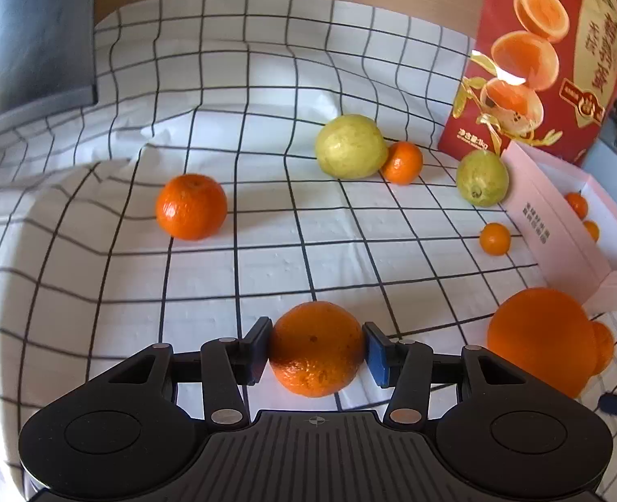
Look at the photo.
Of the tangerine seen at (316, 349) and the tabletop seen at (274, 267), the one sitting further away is the tabletop.
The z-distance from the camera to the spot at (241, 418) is 6.0 cm.
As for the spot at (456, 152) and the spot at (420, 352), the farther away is the spot at (456, 152).
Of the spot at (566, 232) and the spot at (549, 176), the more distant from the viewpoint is the spot at (549, 176).
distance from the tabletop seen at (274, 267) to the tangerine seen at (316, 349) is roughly 8.8 cm
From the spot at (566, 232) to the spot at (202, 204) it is 29.8 cm.
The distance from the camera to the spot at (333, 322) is 12.8 cm.
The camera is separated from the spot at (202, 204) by 18.3 cm.
